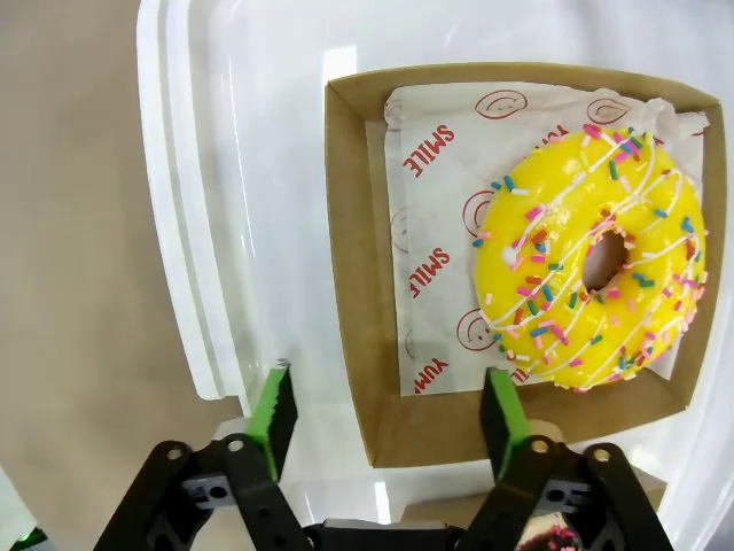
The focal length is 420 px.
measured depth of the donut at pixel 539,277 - 12.0cm
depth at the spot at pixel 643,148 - 10.8cm
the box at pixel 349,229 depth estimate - 12.7cm
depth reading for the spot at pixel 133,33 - 13.1cm
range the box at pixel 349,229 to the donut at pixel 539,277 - 6.0cm
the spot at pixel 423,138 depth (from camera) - 13.9cm
